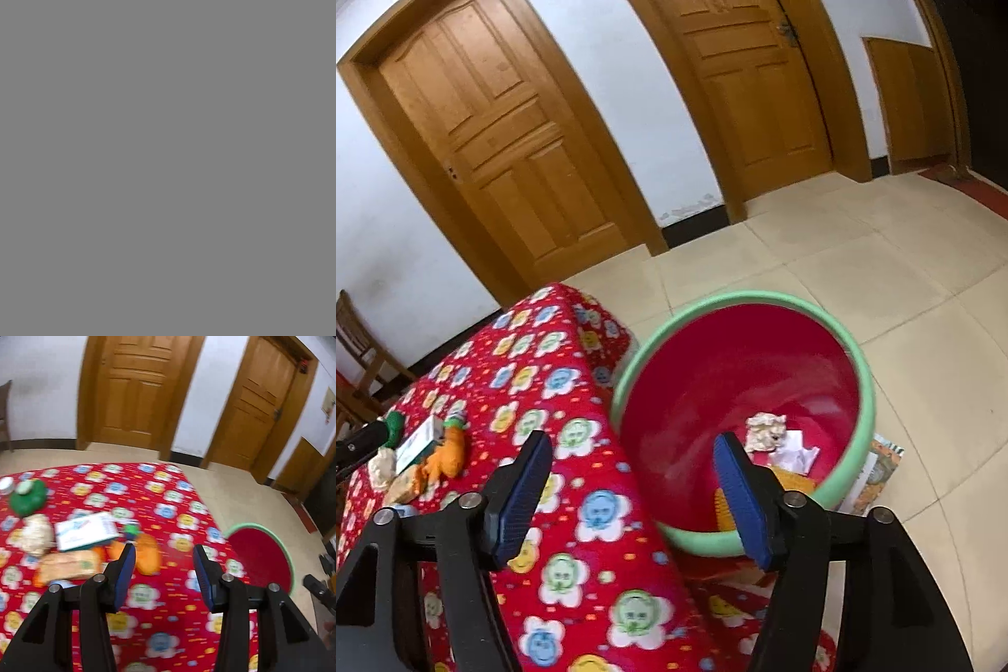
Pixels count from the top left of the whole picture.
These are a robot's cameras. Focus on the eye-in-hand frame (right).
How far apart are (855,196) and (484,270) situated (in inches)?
80.02

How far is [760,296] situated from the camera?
0.308 m

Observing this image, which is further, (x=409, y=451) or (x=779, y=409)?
(x=779, y=409)

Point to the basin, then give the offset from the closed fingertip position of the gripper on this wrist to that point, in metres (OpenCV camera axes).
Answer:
[868, 409], offset (0.150, 0.004, 0.060)

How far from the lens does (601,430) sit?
0.234 m

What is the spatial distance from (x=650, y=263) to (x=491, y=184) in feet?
3.204

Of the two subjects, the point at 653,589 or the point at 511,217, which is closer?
the point at 653,589

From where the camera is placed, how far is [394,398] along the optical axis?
1.763m

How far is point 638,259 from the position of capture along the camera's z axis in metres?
1.656

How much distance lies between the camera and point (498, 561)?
2.05 inches

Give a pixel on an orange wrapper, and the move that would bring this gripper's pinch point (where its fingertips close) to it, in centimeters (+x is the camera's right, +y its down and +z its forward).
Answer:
(791,478), offset (17.8, 14.3, 25.1)

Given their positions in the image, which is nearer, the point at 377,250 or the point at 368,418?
the point at 368,418

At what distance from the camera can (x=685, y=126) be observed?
1.220 metres

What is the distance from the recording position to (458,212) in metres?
1.320

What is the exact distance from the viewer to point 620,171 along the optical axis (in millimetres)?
1308

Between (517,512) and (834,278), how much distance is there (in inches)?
47.52

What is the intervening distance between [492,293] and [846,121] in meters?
2.251

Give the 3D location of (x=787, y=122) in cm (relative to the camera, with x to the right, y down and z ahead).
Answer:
(69.8, -122.9, 145.0)

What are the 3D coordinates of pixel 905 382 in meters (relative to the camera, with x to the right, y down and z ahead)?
(0.641, 0.112, 0.692)
